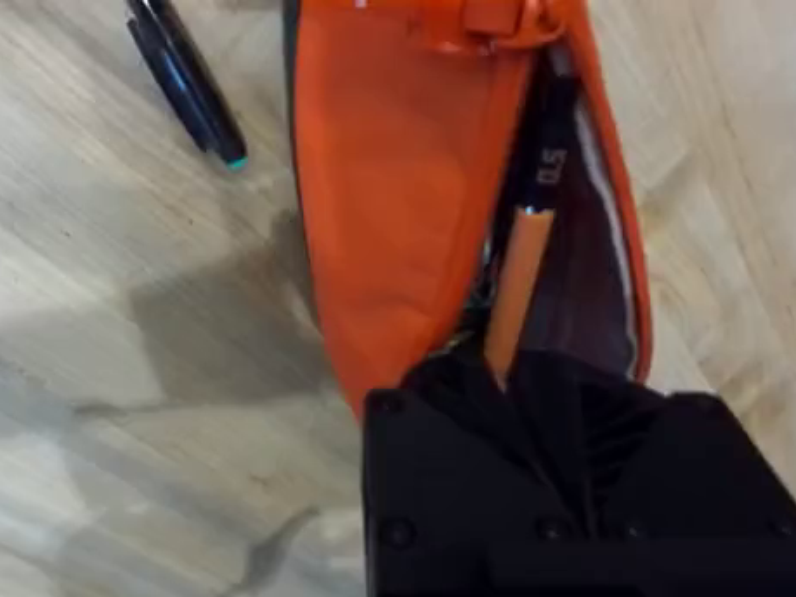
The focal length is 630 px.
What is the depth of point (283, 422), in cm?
30.4
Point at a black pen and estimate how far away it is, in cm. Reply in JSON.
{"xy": [176, 63], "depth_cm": 20.7}
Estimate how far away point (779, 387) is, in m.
0.382
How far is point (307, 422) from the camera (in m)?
0.308
